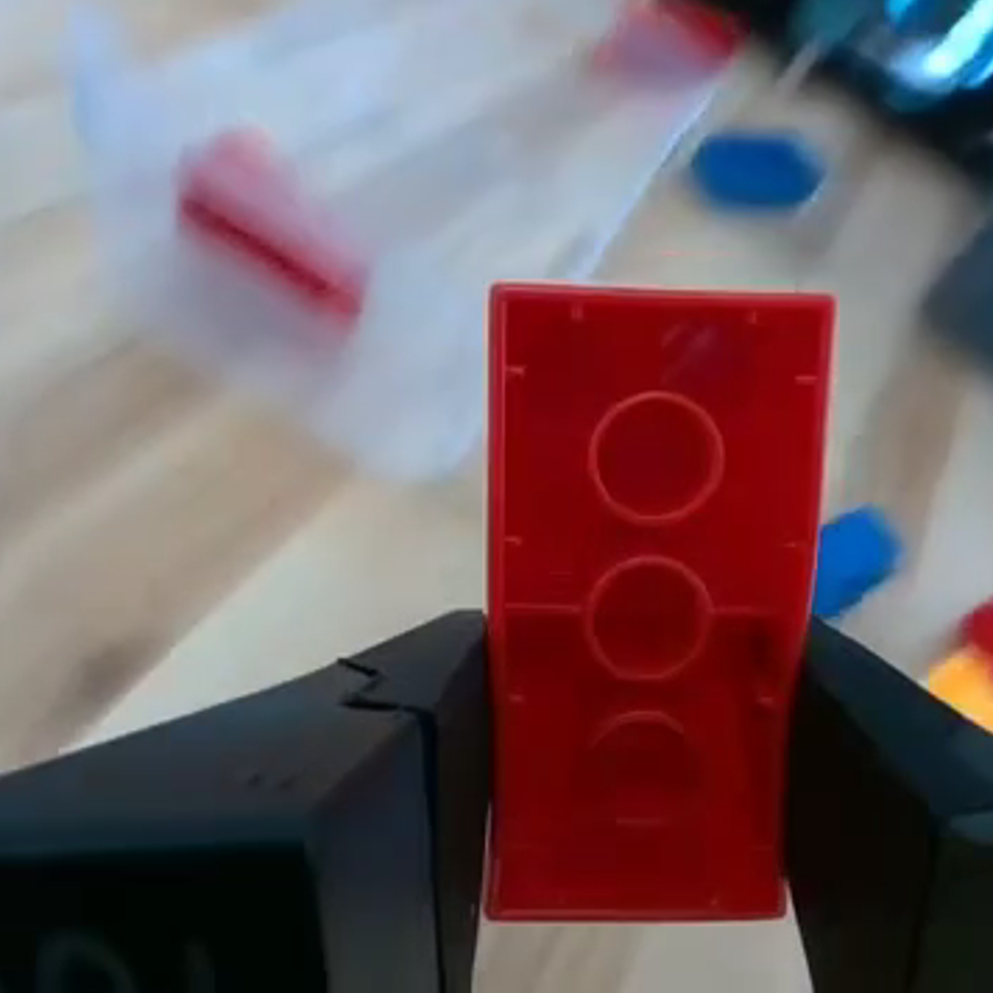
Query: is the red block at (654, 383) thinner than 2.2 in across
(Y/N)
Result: Y.
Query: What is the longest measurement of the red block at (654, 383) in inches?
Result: About 2.6 in.
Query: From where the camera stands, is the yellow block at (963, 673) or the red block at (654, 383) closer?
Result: The red block.
